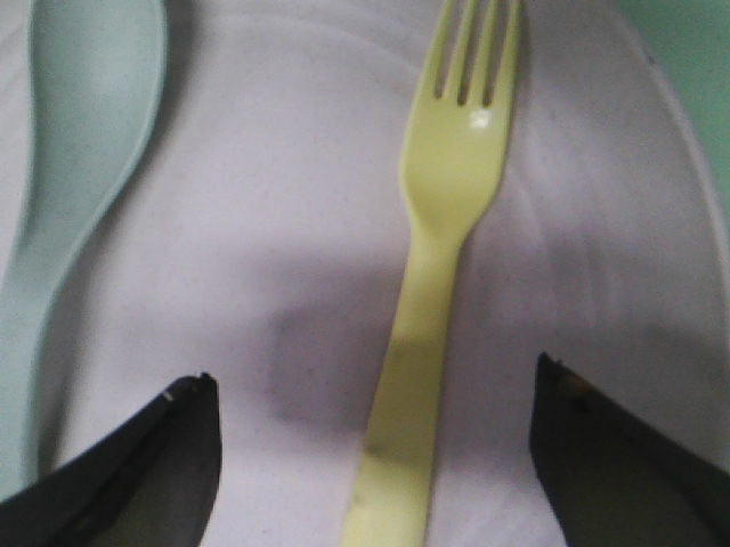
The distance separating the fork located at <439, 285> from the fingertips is 3.8 cm.
